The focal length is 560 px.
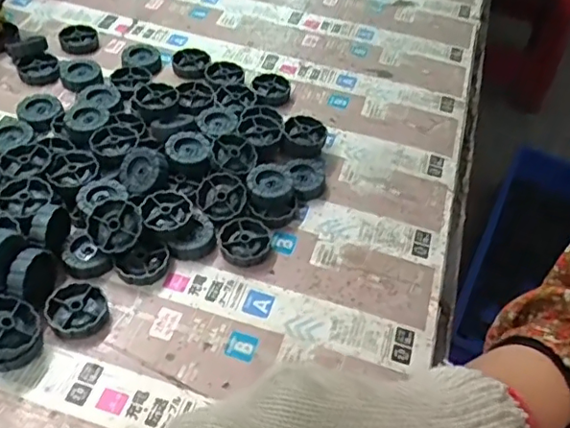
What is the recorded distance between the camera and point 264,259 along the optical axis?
435 millimetres

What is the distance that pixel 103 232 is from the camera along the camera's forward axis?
1.345ft

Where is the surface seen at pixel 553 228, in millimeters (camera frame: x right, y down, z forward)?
(596, 33, 1254)

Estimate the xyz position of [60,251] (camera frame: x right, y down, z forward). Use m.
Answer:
(-0.161, 0.027, 0.406)

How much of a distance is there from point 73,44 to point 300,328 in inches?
15.39

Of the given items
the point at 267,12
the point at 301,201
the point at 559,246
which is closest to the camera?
the point at 301,201

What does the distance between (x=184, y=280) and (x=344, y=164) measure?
0.595ft

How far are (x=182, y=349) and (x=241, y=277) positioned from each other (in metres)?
0.07

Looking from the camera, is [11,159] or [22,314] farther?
[11,159]

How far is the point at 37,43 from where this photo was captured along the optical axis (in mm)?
566

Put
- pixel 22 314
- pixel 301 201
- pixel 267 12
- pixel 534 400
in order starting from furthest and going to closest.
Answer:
pixel 267 12, pixel 301 201, pixel 22 314, pixel 534 400

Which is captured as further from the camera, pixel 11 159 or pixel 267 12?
pixel 267 12

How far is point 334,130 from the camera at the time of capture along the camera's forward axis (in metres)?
0.53

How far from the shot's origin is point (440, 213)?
0.47 meters

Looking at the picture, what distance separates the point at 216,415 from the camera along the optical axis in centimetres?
22.7

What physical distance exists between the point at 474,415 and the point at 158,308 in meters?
0.24

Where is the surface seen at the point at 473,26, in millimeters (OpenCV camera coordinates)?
(215, -214, 644)

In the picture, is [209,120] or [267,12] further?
[267,12]

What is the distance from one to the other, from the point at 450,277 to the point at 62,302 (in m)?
0.29

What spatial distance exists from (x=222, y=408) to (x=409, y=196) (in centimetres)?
30.2

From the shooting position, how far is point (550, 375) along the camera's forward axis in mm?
265

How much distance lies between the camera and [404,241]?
455 mm

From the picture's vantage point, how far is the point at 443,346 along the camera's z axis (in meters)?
0.42
